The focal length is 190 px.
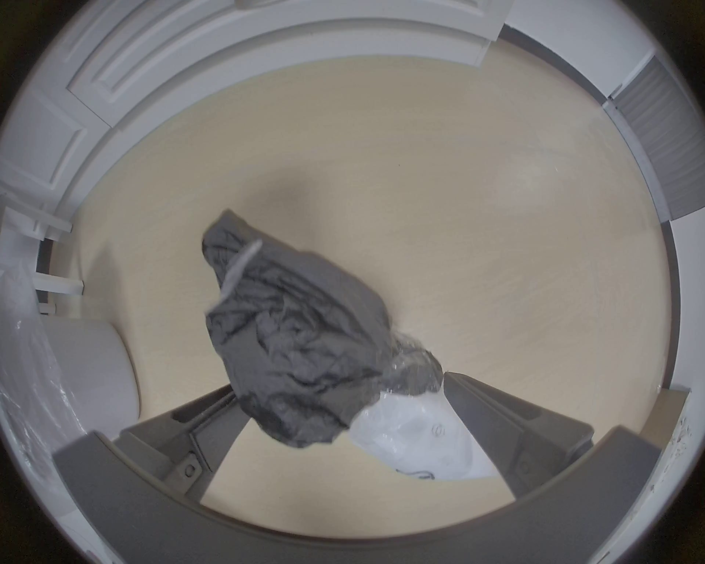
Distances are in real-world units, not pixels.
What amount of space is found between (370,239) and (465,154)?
6.75 inches

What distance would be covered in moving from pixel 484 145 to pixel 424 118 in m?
0.088

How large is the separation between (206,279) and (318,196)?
148 mm

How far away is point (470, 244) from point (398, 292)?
3.59 inches

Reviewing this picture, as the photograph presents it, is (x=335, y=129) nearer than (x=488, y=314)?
No

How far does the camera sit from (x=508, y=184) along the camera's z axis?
18.3cm

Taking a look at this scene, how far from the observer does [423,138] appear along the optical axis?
0.189 meters

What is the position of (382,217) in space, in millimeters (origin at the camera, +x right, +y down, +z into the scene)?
(28, -62, 176)

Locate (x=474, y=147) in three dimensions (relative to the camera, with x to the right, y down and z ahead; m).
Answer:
(0.158, -0.175, 0.189)

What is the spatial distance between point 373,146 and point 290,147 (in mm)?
97

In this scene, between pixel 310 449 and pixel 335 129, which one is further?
pixel 335 129

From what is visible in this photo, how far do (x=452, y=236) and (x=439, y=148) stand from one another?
11.5 cm

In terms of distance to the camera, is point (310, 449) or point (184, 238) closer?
point (310, 449)

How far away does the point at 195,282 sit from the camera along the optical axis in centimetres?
17.1

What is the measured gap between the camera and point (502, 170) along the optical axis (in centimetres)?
18.5

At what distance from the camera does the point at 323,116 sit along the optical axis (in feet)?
0.638

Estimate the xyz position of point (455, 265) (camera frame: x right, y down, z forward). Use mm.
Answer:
(99, -16, 170)

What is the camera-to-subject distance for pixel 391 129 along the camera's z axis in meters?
0.191

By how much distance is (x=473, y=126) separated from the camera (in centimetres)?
19.5

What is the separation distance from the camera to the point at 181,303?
169 mm

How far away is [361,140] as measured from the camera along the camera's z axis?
188mm
